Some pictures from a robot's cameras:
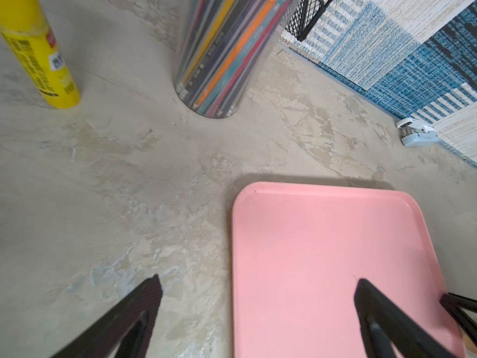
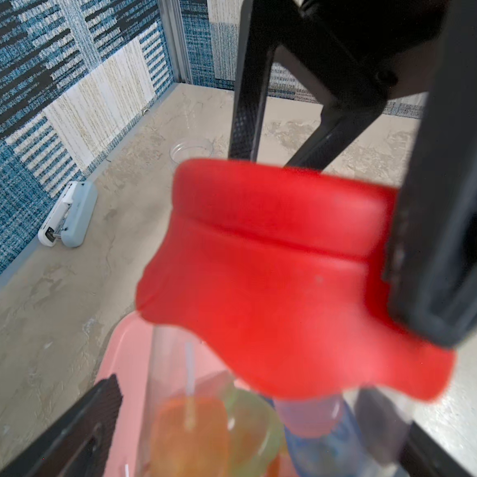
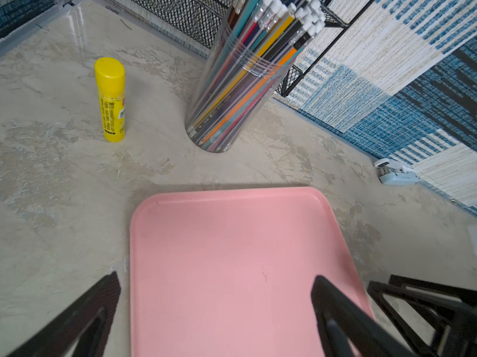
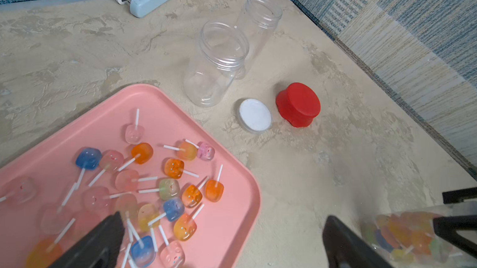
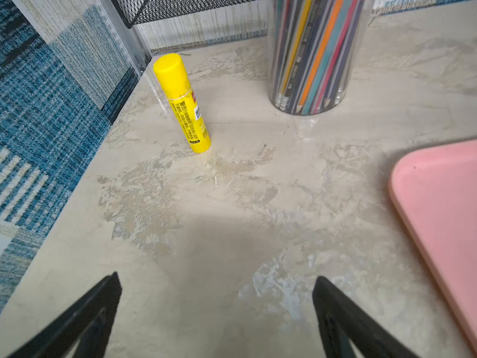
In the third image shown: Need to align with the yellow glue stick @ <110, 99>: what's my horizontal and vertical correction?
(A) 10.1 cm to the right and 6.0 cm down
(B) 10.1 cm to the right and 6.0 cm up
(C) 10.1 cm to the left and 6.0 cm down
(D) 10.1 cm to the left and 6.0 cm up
D
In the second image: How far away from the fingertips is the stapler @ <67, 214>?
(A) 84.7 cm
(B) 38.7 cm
B
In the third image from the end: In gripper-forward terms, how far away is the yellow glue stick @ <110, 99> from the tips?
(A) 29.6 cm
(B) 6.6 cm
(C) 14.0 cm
C
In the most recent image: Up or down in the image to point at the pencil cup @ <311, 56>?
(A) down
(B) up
B
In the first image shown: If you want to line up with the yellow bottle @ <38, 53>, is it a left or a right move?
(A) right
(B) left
B
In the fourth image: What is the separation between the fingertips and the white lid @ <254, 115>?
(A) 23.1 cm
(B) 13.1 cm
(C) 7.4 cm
A
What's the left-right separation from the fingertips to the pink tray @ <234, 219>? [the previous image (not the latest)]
1.4 cm to the right
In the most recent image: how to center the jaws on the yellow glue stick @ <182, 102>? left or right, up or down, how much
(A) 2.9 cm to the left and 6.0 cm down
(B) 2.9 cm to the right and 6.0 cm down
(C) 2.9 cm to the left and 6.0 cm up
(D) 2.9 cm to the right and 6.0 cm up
C
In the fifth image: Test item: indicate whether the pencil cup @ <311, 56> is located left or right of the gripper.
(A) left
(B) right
B
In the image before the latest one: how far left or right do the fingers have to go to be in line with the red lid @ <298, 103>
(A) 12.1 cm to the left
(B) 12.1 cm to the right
B
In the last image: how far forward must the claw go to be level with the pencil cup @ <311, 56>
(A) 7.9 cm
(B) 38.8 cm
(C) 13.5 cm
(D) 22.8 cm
C
